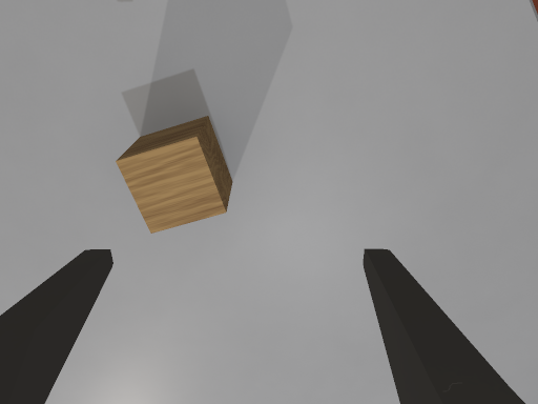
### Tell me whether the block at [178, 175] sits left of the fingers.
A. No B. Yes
B.

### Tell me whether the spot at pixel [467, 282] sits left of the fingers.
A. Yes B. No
B.

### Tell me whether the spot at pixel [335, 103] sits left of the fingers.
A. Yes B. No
B.

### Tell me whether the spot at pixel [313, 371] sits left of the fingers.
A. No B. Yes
A.

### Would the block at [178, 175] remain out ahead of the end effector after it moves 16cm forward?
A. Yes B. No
B.

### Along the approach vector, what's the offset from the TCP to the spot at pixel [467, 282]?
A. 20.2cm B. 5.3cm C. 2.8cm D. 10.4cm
D.

